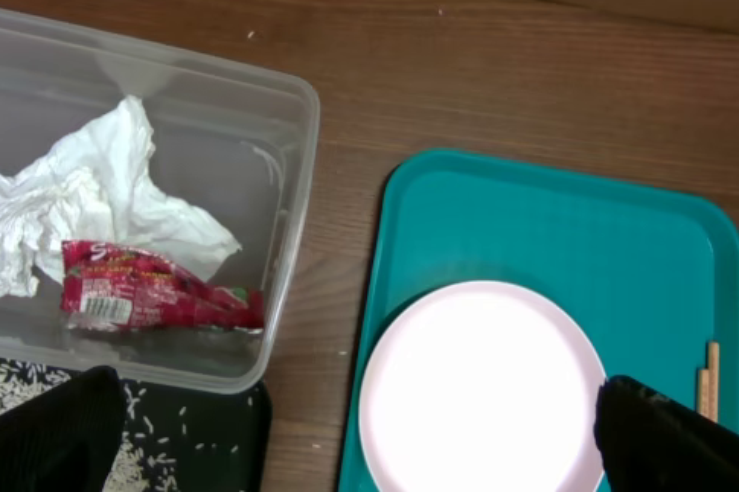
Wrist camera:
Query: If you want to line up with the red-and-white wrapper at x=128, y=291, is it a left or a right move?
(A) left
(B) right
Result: A
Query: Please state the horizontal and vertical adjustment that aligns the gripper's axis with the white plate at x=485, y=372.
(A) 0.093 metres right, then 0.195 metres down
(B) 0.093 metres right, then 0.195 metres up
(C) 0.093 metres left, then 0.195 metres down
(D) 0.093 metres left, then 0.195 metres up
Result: A
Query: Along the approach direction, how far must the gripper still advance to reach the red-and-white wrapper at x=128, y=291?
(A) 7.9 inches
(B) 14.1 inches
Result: A
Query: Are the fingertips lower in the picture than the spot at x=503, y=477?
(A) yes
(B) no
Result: B
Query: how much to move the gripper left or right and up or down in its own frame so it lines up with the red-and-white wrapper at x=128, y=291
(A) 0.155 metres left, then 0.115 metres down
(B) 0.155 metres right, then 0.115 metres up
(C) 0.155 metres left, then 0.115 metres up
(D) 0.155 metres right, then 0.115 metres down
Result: A
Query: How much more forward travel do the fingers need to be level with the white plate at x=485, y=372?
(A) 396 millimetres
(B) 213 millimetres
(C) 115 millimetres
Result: B
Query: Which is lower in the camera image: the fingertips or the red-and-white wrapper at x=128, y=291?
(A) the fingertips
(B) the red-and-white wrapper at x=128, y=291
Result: A
